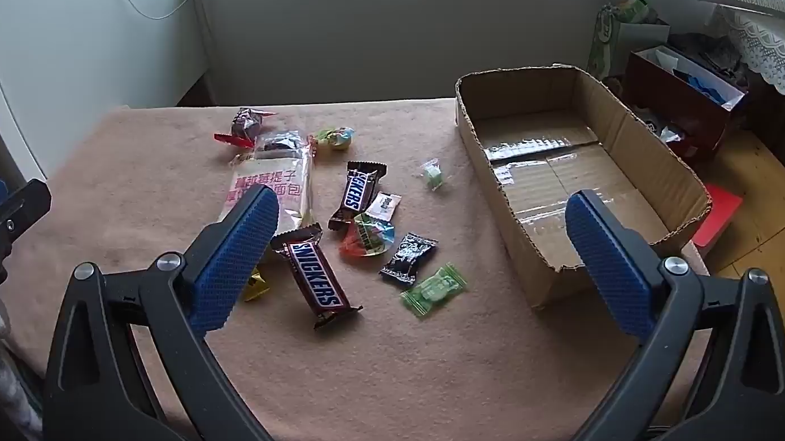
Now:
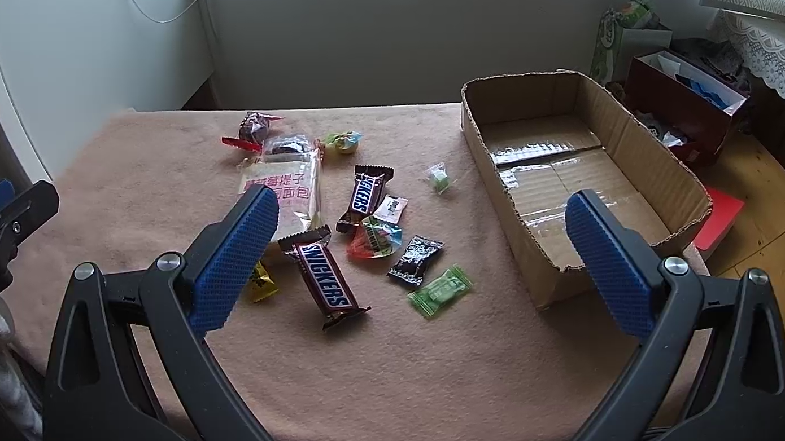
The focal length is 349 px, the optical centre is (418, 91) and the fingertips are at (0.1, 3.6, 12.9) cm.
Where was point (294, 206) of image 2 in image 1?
[285, 204]
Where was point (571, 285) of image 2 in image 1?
[567, 284]
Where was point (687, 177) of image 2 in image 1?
[685, 173]
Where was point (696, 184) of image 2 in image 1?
[694, 181]
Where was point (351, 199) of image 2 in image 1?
[343, 196]
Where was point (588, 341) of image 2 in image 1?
[585, 341]
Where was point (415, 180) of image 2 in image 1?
[408, 176]
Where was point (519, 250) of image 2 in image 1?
[514, 248]
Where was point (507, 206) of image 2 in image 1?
[502, 203]
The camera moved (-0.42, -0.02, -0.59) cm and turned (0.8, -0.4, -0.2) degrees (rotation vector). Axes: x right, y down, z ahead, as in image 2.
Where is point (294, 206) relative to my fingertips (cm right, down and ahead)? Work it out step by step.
In image 1: (285, 204)
Lens distortion: too large to triangulate
Estimated depth ≈ 26.8 cm
Right of the camera ≈ -10.4 cm
Down from the camera ≈ 9.7 cm
From the fingertips = (right, down, depth) - fingertips = (-10.4, 9.7, 26.8) - (0.1, 3.6, 12.9) = (-10.5, 6.1, 13.9) cm
Is that point where the fingertips would close? no
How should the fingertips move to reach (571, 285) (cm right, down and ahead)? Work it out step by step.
In image 1: (567, 284)
Lens distortion: too large to triangulate
Estimated depth ≈ 18.8 cm
Right of the camera ≈ 10.1 cm
Down from the camera ≈ 12.8 cm
From the fingertips = (right, down, depth) - fingertips = (10.1, 12.8, 18.8) - (0.1, 3.6, 12.9) = (10.0, 9.2, 5.9) cm
Is that point where the fingertips would close? no
